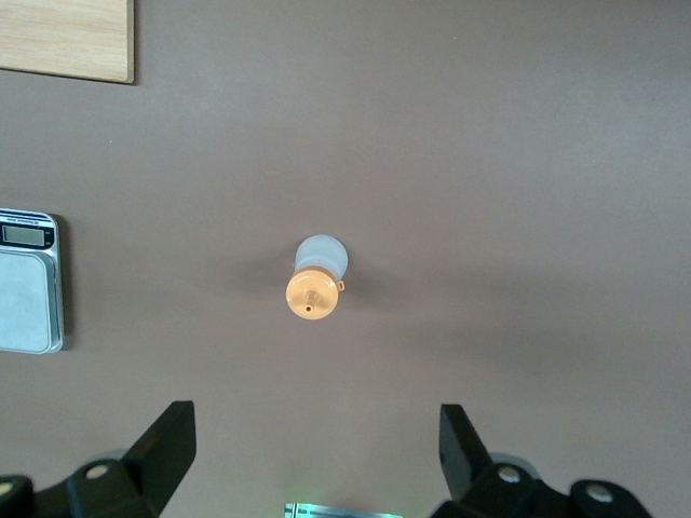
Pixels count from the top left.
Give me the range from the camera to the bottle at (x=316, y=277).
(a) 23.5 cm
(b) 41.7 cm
b

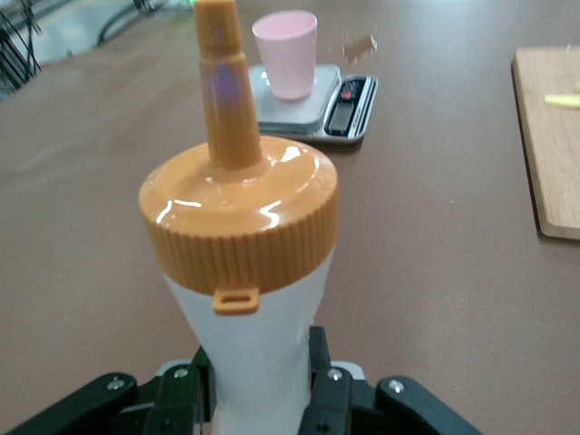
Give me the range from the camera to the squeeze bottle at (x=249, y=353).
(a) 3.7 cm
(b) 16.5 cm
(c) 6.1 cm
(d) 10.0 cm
d

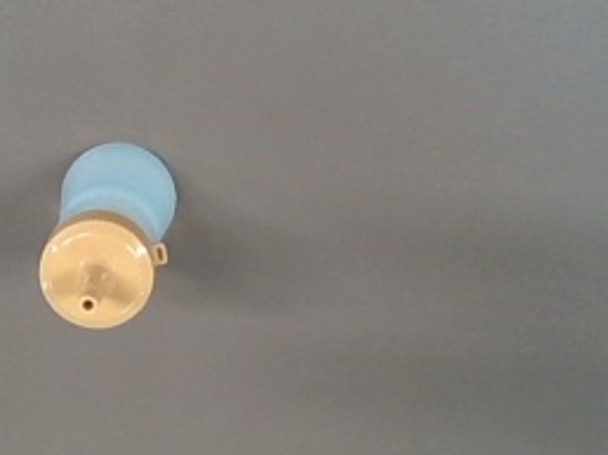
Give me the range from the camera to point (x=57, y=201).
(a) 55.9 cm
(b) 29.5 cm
a

